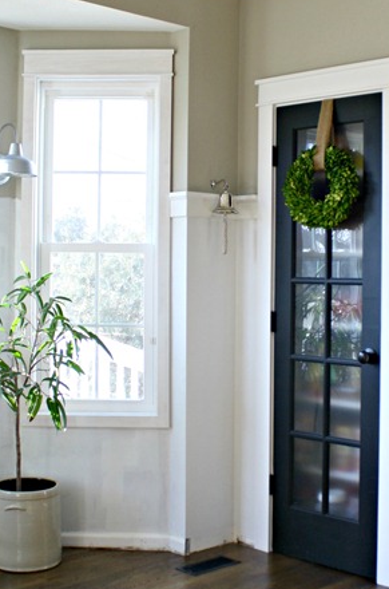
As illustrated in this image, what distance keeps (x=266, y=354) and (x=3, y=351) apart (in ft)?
4.14

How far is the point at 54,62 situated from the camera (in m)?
4.74

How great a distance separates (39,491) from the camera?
4355 mm

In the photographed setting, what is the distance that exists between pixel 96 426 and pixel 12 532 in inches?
26.6

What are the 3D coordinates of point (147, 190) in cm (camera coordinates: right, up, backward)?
(-23, 52, -479)

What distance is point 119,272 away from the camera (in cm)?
480

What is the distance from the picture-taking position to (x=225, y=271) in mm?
4800

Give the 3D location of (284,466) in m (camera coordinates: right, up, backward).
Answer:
(0.44, -0.85, -4.65)

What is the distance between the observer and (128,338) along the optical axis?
4.80 metres

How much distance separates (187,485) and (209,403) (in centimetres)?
41

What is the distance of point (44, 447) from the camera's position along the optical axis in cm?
476

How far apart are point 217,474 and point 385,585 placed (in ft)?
3.37

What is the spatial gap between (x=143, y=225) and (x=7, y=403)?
3.62 feet

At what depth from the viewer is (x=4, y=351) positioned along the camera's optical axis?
447cm

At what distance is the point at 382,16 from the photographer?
13.9 feet

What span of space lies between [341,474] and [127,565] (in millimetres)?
1091

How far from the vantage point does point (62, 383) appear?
4.43 metres

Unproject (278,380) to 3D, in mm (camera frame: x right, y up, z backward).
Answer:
(415, -425, -4662)
